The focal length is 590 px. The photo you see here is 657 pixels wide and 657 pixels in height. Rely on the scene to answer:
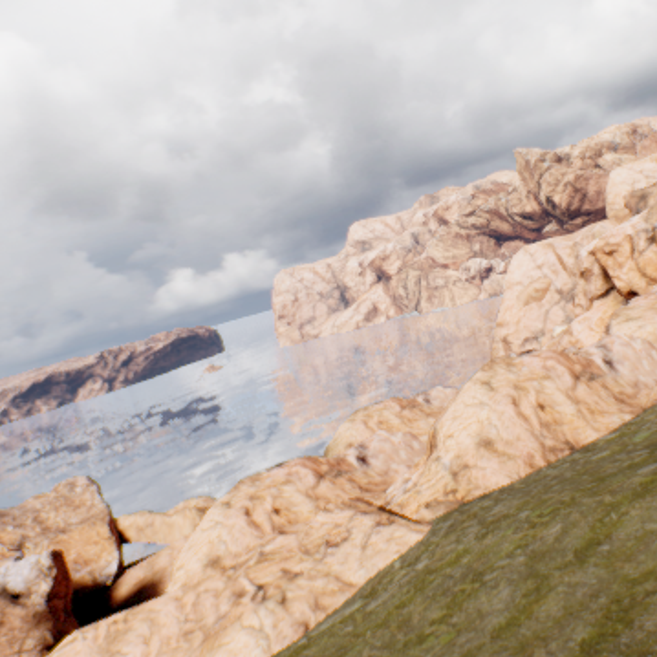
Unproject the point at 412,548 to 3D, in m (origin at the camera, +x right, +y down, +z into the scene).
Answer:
(3.68, 8.81, 25.06)

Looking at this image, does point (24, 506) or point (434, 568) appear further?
point (24, 506)

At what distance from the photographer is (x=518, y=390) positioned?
31843mm

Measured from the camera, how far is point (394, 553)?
25.5 m

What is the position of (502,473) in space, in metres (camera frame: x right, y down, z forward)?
(8.86, 7.11, 29.35)

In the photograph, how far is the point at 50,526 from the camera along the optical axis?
235ft

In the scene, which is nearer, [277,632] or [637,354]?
[277,632]

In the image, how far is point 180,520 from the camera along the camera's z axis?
65.1 m

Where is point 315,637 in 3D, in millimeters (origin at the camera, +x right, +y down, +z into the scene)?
(-146, 10299, 21819)

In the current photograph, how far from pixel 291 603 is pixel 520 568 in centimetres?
1079

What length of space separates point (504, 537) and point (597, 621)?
792 centimetres

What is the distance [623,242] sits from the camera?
215 ft

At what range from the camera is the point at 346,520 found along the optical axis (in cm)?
2759

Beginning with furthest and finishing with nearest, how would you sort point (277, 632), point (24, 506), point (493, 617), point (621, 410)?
point (24, 506) > point (621, 410) > point (277, 632) > point (493, 617)

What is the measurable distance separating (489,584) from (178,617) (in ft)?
47.4

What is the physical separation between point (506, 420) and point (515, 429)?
2.20ft

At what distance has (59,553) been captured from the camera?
42000 millimetres

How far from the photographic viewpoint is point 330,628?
859 inches

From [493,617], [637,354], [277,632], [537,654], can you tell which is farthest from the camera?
[637,354]

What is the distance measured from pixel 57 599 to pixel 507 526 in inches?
1199

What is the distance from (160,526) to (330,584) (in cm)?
4469

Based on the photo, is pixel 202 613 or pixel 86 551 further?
pixel 86 551

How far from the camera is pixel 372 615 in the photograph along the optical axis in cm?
2044
